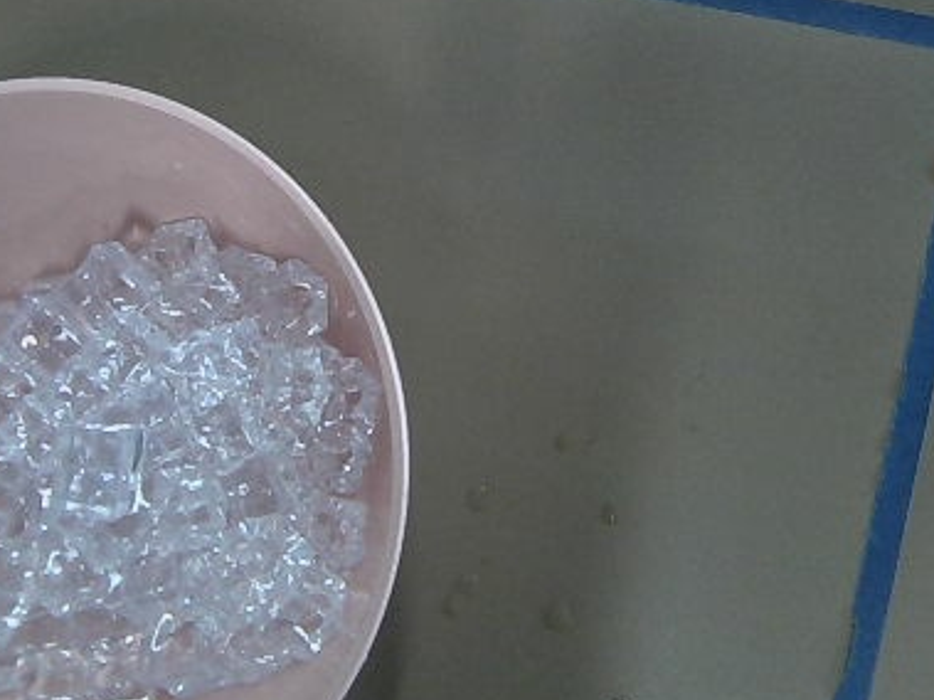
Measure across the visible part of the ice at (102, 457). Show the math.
Physical span ≈ 13.3 cm
Endpoints: (41, 282), (186, 697)
Span in pixels = √((186 − 41)² + (697 − 282)²) = 440 px
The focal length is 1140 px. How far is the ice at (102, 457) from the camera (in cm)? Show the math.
Depth = focal length × physical span / span in pixels = 1140 × 13.3 / 440 = 34.5 cm
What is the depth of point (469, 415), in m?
0.37
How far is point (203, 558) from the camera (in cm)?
33.2
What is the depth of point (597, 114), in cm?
37.7
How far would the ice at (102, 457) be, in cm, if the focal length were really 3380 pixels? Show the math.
Depth = focal length × physical span / span in pixels = 3380 × 13.3 / 440 = 102.2 cm
